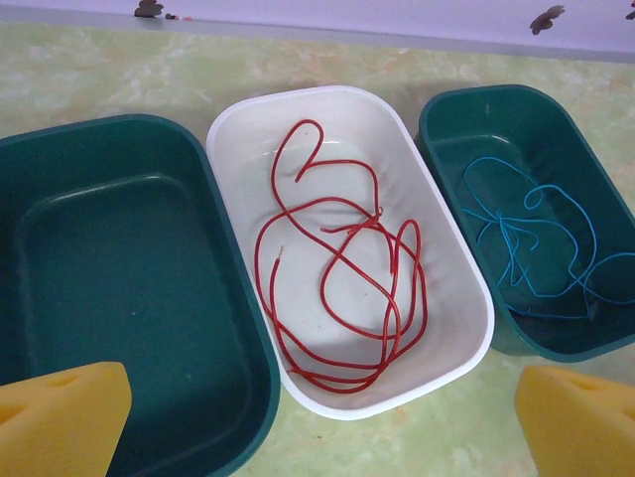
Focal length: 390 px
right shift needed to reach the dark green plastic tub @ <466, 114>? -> yep
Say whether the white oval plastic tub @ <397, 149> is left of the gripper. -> nope
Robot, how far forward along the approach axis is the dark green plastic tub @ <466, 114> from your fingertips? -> roughly 32.7 centimeters
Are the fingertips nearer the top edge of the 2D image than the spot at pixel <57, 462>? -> yep
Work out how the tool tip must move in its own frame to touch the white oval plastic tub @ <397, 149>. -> right: 6.2 centimeters / down: 2.4 centimeters / forward: 26.2 centimeters
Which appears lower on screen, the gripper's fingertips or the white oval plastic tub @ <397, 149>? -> the gripper's fingertips
